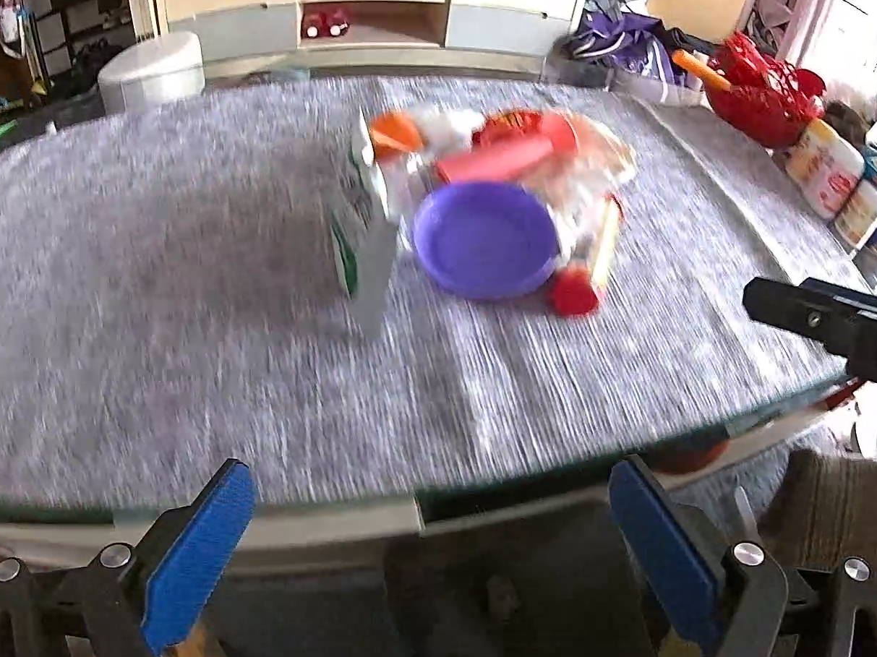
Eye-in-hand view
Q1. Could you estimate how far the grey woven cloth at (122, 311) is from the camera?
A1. I'd estimate 20.3 centimetres.

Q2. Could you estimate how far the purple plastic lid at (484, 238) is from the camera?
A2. I'd estimate 24.8 centimetres.

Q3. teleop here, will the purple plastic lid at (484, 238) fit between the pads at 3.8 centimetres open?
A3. no

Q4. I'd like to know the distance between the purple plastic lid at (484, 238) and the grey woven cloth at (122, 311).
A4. Roughly 21.0 centimetres.

